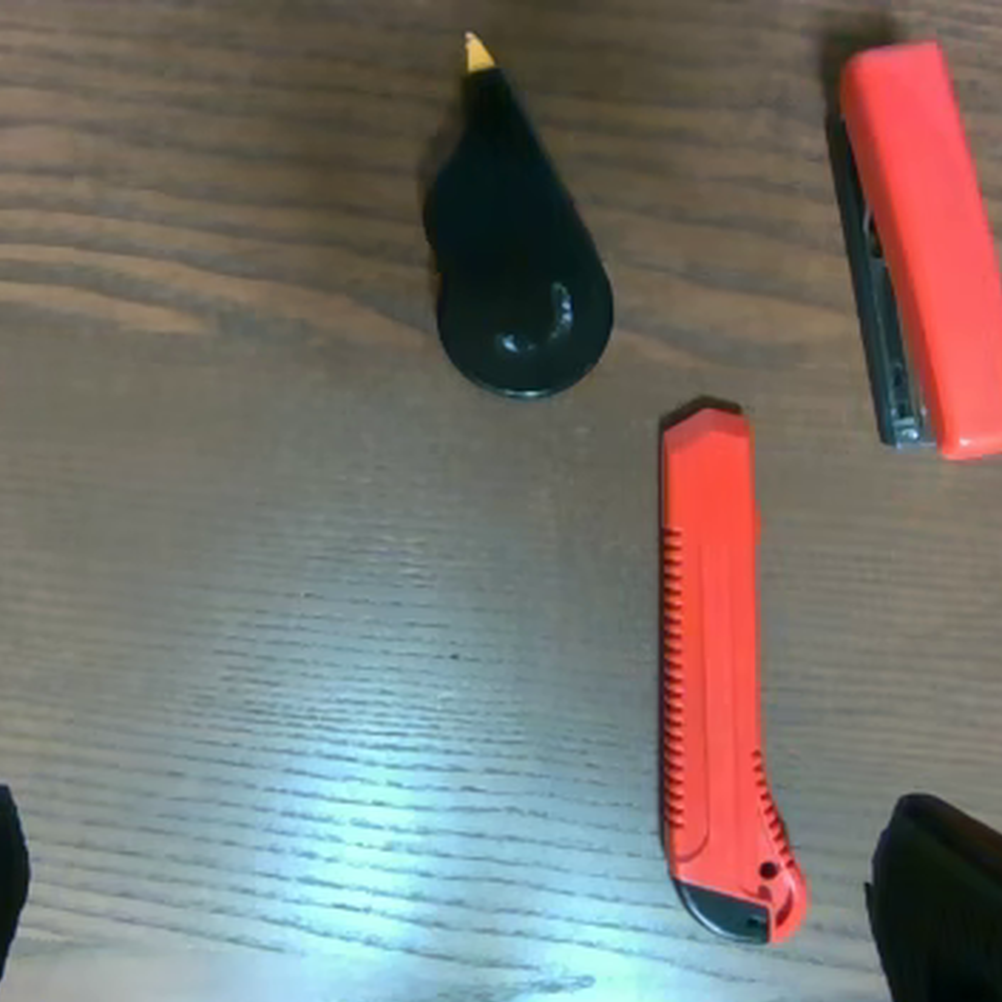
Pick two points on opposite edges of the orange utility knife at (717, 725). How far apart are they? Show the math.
Physical span: about 14.9 cm
Edge pixels: (680, 409), (743, 939)
Span in the image = sqrt((743 - 680)^2 + (939 - 409)^2) = 534 px
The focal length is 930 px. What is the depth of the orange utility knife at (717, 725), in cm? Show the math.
Depth = focal length * physical span / span in the image = 930 * 14.9 / 534 = 25.9 cm
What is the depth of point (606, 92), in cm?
25.4
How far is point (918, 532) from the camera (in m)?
0.261
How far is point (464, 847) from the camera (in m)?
0.270
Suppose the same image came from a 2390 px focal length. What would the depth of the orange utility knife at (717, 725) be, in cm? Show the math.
Depth = focal length * physical span / span in the image = 2390 * 14.9 / 534 = 66.7 cm
